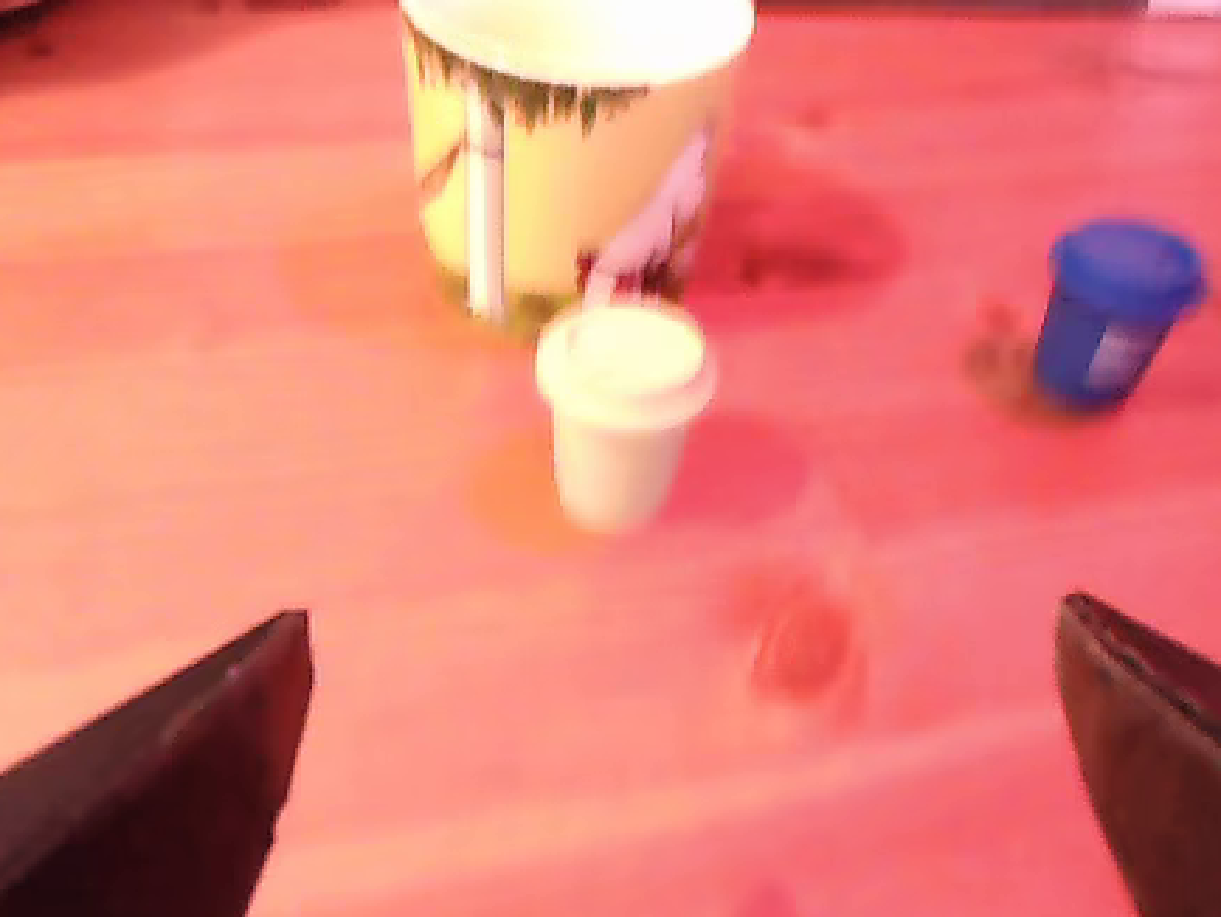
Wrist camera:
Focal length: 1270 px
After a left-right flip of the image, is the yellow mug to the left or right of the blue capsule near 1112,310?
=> Right.
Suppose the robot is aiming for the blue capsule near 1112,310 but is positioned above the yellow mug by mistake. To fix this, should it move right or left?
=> Right.
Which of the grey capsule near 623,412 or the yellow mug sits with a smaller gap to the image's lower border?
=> The grey capsule.
